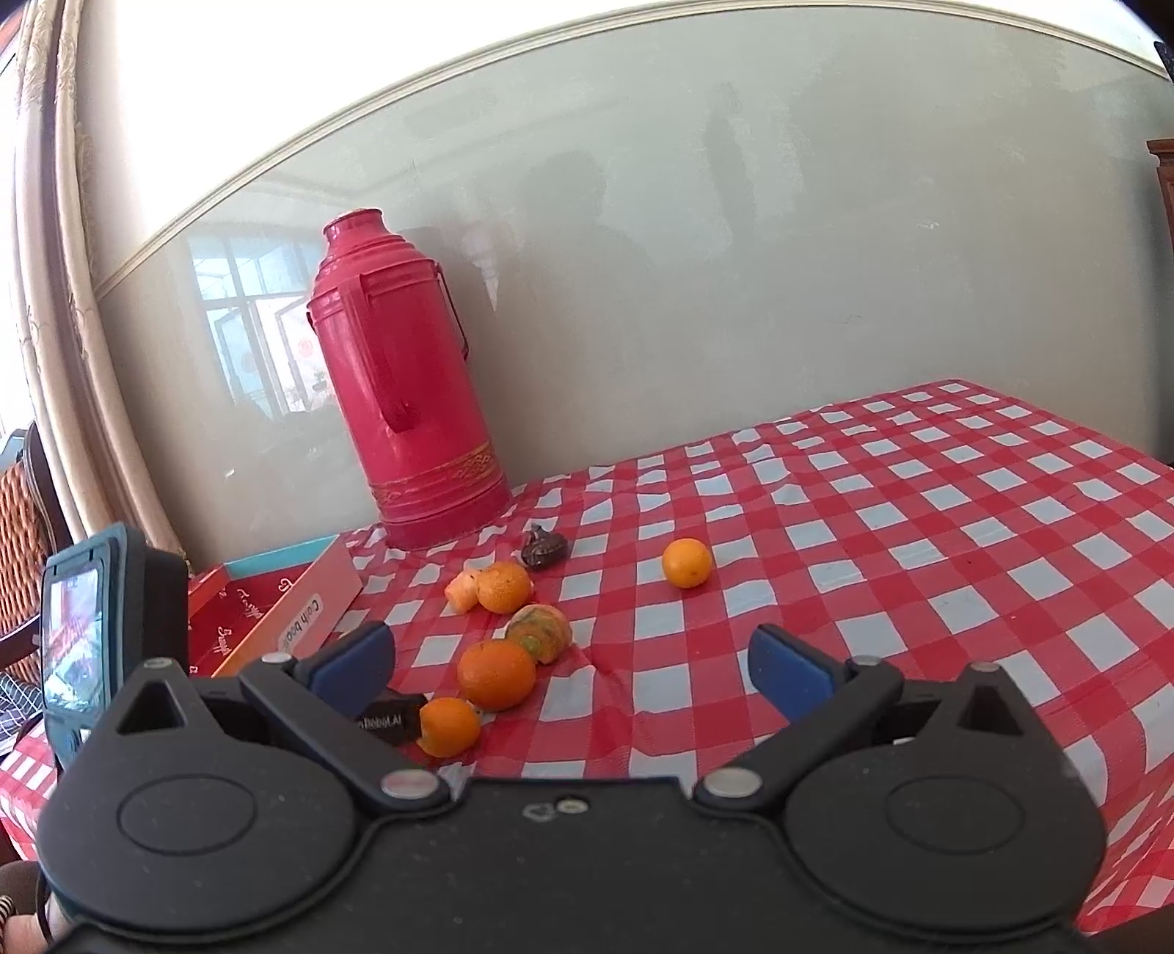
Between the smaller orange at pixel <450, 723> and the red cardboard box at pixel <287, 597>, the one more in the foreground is the smaller orange.
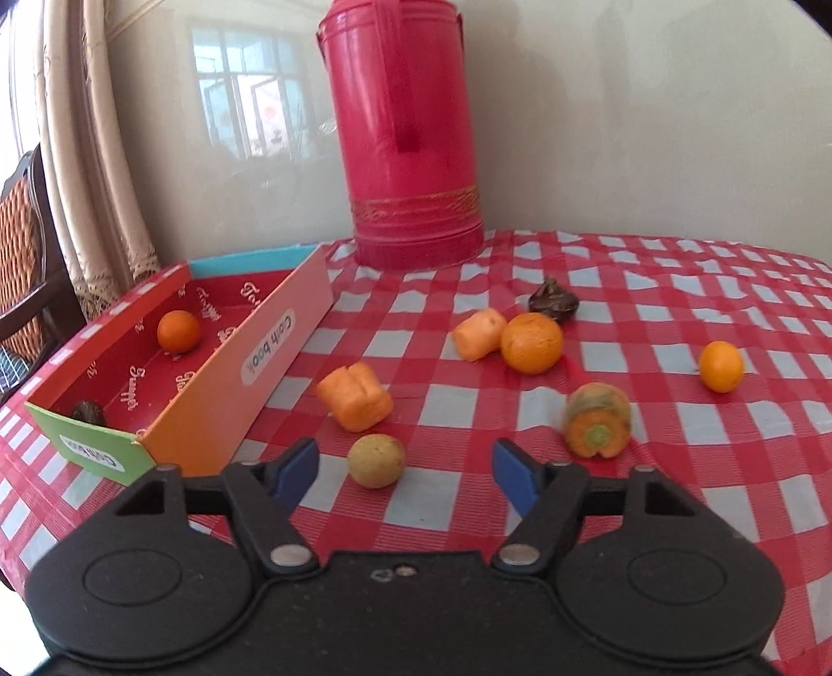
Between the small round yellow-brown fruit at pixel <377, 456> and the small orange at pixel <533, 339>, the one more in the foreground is the small round yellow-brown fruit.
